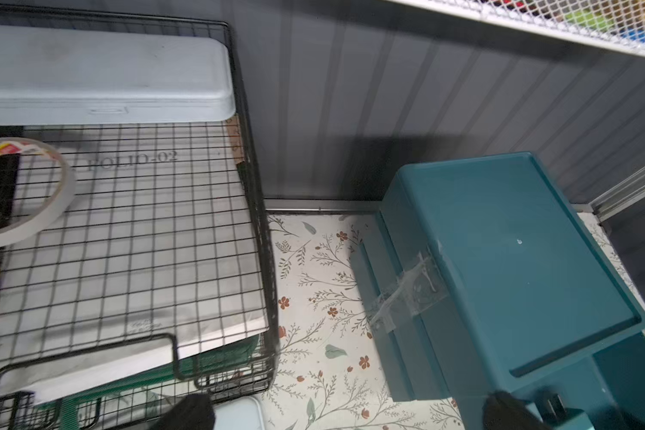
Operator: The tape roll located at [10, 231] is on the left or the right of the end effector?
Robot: left
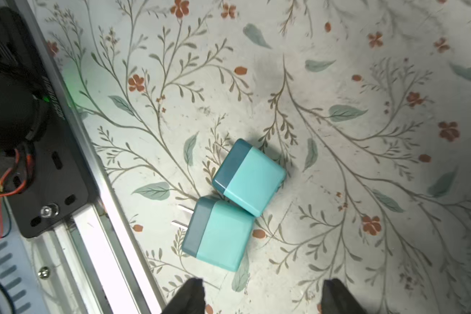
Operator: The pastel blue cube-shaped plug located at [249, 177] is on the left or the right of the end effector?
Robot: left
